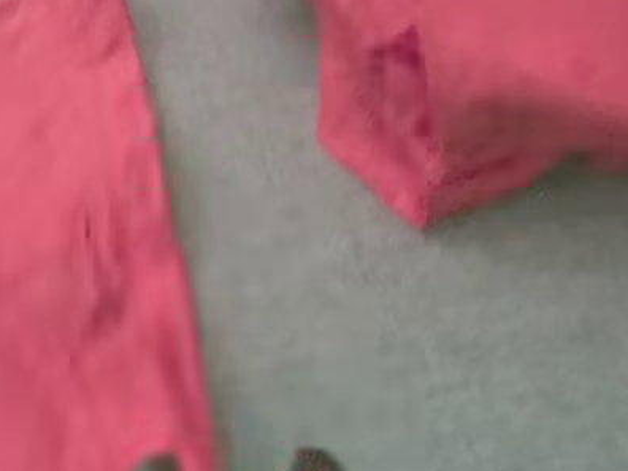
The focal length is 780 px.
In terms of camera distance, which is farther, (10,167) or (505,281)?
(10,167)

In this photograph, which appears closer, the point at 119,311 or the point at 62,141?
the point at 119,311

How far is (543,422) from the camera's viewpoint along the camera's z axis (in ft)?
0.465

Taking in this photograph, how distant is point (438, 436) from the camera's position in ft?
0.460

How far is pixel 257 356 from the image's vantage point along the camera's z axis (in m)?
0.153

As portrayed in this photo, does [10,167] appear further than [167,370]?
Yes

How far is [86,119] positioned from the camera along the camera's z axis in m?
0.195

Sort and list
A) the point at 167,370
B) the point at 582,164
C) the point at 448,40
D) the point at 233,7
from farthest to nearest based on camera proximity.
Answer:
the point at 233,7 > the point at 582,164 > the point at 448,40 > the point at 167,370

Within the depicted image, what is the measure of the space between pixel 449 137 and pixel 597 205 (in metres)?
0.040

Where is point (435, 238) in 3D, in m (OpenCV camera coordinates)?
(0.025, 0.001, 0.173)

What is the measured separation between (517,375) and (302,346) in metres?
0.041

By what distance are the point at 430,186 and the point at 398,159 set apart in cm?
1.4

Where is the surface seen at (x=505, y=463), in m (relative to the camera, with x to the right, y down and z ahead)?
(0.034, 0.040, 0.136)

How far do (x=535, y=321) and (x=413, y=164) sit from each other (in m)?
0.042

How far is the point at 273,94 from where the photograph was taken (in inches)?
8.30

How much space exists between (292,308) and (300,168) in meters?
0.042

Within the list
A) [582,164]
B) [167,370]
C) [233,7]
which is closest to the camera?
[167,370]

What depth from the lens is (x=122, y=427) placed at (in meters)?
0.131

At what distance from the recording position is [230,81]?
21.6 centimetres

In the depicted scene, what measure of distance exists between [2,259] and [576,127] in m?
0.117

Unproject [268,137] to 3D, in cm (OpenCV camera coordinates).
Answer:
(-1.1, -2.3, 19.9)

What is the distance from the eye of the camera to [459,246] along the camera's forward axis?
17.1cm

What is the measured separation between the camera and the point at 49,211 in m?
0.172
